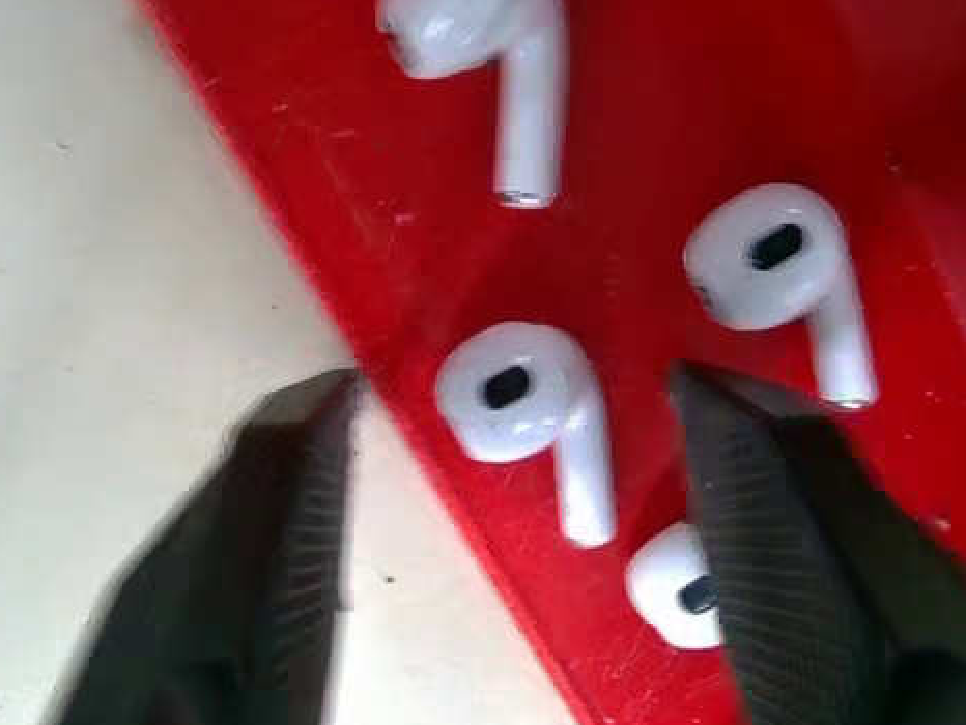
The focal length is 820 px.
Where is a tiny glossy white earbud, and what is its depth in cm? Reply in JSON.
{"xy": [765, 257], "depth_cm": 10.2}
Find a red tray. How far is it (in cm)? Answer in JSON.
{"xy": [826, 9], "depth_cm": 10.3}
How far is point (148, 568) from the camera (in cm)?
7.0
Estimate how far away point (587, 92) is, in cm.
10.4
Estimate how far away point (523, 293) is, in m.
0.109
